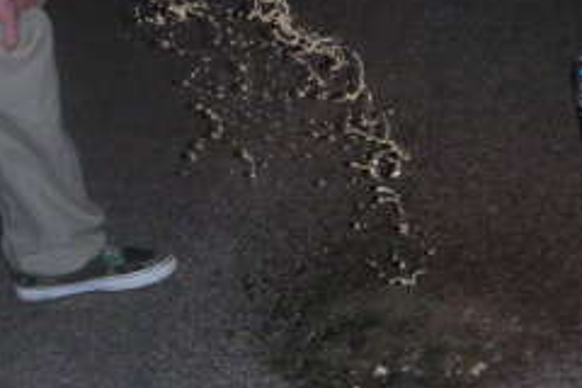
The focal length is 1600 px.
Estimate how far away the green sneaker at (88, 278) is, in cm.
282.8
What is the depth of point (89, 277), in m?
2.778
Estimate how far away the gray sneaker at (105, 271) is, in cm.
282.8
